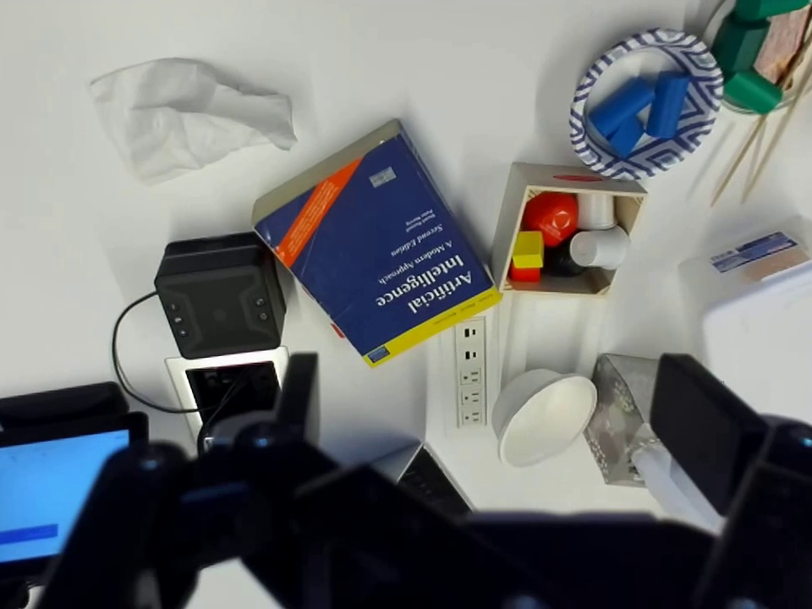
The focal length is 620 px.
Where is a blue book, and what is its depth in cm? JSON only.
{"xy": [353, 222], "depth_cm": 66.9}
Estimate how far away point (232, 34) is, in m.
0.597
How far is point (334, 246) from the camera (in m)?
0.682
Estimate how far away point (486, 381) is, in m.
0.860
